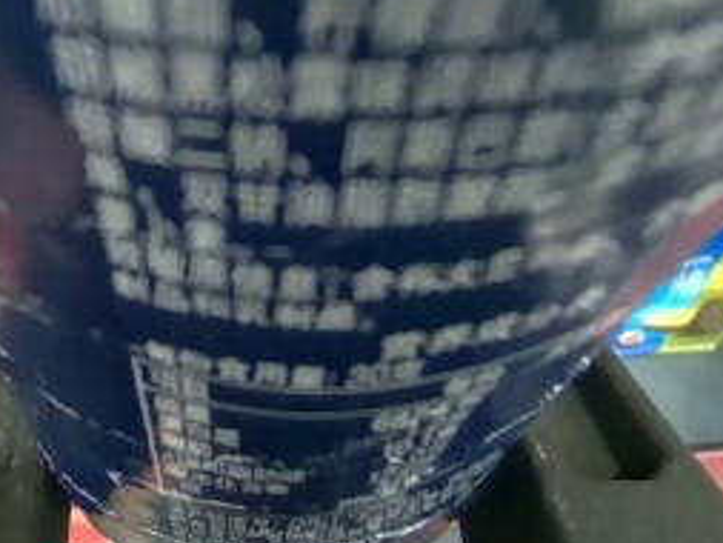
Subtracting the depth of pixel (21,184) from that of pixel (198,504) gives 3.0 centimetres.
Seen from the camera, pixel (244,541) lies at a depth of 7.8 centimetres.
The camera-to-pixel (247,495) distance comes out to 6.9 centimetres.
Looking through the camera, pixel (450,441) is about 6.6 centimetres away.
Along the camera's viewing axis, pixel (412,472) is 6.9 centimetres out.
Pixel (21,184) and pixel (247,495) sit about 3.4 centimetres from each other.
